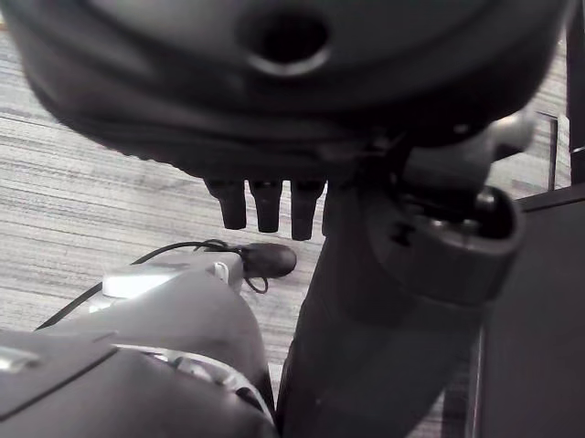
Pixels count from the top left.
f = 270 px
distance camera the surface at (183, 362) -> The depth is 80 mm.
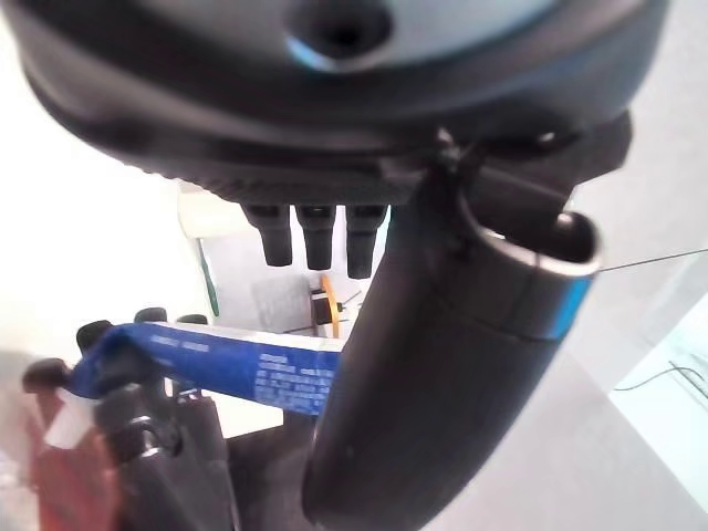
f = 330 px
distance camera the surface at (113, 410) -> The depth is 138 mm.
